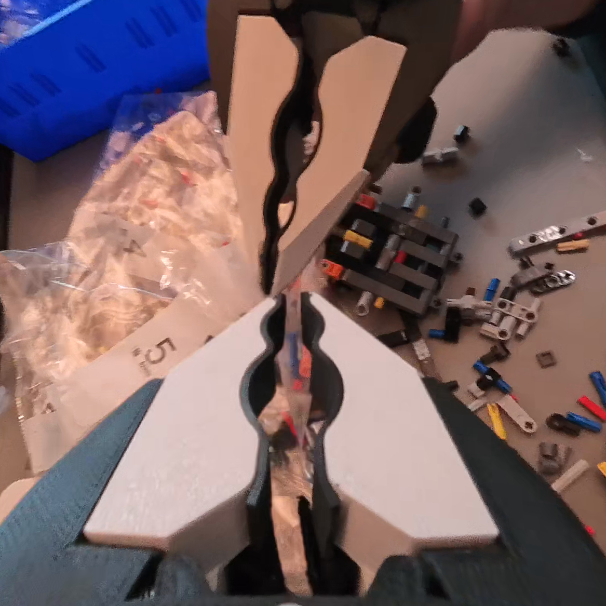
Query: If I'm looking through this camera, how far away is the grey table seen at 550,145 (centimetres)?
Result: 28.5 centimetres
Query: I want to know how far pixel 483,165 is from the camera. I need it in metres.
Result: 0.294 metres
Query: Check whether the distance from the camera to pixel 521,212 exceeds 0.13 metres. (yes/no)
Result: Yes
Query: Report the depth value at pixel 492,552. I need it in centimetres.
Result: 5.9 centimetres
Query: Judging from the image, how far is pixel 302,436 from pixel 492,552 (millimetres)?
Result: 194 millimetres
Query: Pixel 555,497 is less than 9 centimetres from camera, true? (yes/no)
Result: Yes
